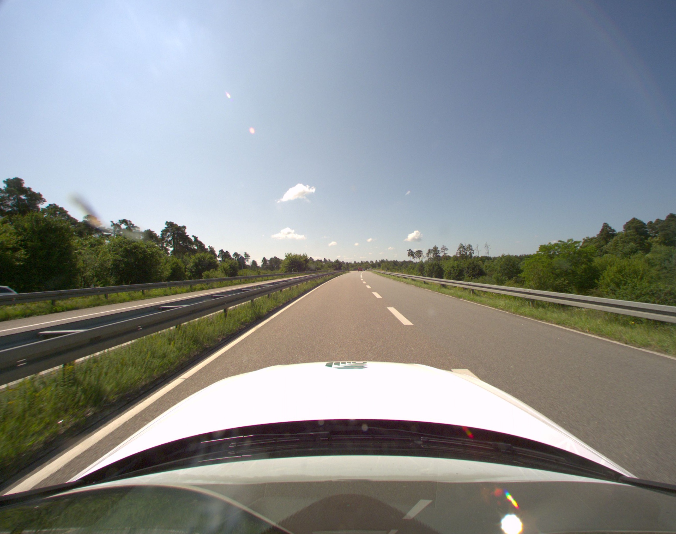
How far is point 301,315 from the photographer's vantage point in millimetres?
8067

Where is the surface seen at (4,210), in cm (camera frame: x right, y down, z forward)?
(-5253, -852, 3933)

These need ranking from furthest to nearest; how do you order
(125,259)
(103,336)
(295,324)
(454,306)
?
(125,259) → (454,306) → (295,324) → (103,336)

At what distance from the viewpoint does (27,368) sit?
2.35 metres

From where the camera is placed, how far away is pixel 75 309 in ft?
30.8

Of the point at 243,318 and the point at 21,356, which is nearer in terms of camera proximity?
the point at 21,356

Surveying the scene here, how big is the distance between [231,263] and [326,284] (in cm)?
6239

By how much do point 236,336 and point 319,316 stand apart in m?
2.82

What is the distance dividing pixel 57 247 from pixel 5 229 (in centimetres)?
483

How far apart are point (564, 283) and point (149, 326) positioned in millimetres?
50039

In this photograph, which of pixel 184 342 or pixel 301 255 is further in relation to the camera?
pixel 301 255

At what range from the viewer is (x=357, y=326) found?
6626mm

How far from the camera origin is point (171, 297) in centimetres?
1330

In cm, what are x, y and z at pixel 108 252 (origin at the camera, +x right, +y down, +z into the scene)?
(-3167, -174, 3423)

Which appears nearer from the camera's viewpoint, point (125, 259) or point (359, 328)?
point (359, 328)

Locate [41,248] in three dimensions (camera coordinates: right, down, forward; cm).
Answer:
(-2703, -151, 2266)

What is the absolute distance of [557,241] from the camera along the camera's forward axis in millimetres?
42273

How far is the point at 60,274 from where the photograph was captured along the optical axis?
80.1 feet

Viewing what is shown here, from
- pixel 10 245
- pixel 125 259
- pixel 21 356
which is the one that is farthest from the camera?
pixel 125 259

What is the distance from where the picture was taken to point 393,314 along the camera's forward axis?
8.06 m

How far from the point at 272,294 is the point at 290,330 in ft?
18.8

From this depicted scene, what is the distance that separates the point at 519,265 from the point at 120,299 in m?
83.3

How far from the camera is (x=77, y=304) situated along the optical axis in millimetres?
10080
